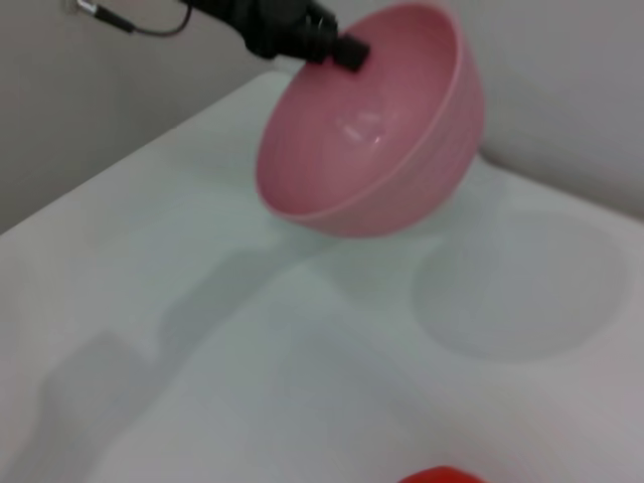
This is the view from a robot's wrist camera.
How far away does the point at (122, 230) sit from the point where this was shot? 67.1 centimetres or so.
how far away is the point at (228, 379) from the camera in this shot Around 46.8 centimetres.
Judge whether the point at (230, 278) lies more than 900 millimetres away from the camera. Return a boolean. False
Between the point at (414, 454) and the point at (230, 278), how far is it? roughly 24.8 centimetres
